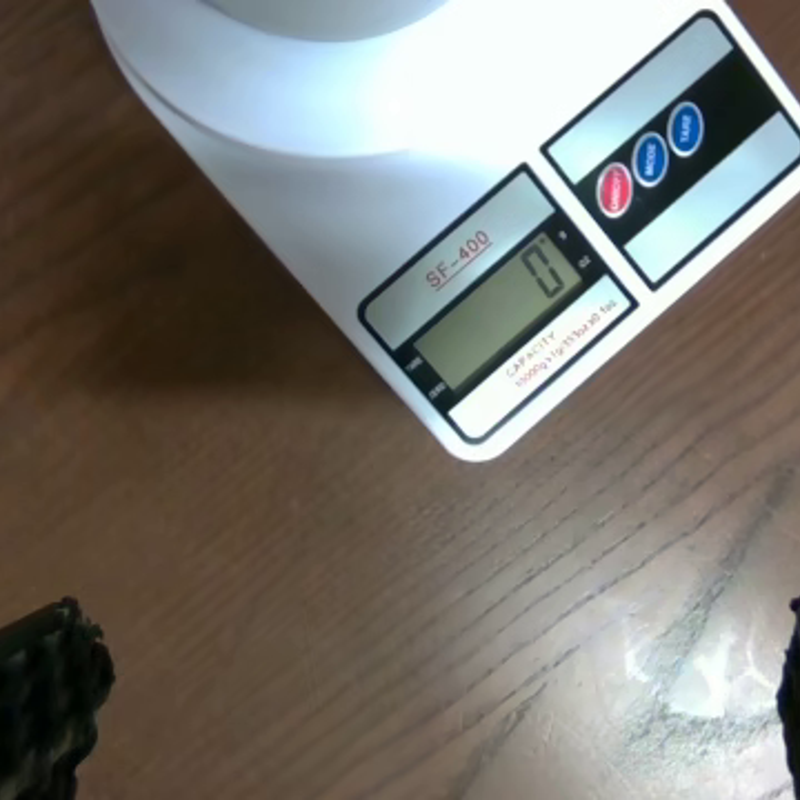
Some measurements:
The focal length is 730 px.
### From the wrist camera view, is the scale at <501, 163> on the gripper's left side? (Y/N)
N

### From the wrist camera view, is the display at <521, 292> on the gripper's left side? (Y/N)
N

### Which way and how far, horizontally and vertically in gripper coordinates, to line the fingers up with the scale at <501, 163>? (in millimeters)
Right 15 millimeters, up 41 millimeters.

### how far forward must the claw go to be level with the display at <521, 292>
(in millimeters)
About 139 millimeters.

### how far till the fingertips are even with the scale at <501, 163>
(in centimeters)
Approximately 15.1 centimeters.

